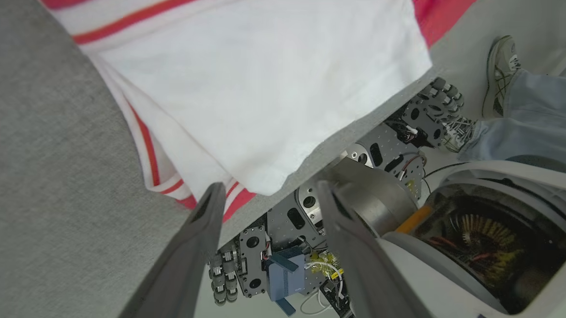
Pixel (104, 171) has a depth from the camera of 126 millimetres.
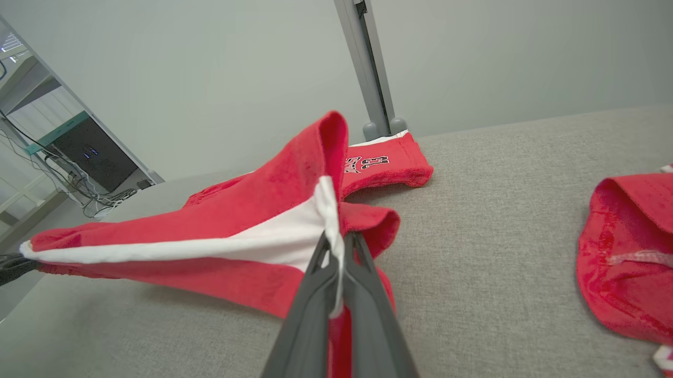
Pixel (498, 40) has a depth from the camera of 479 millimetres.
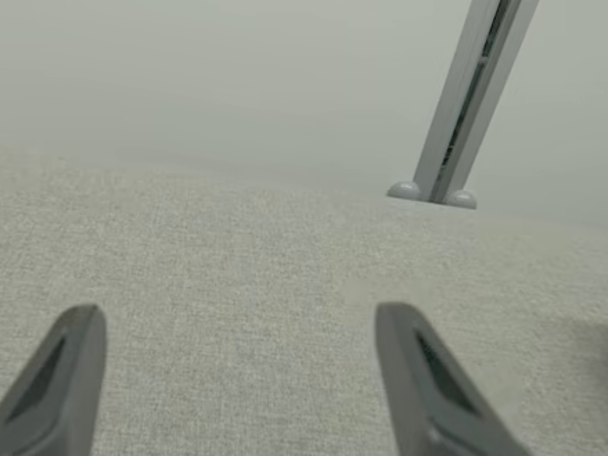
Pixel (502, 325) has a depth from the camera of 352 millimetres.
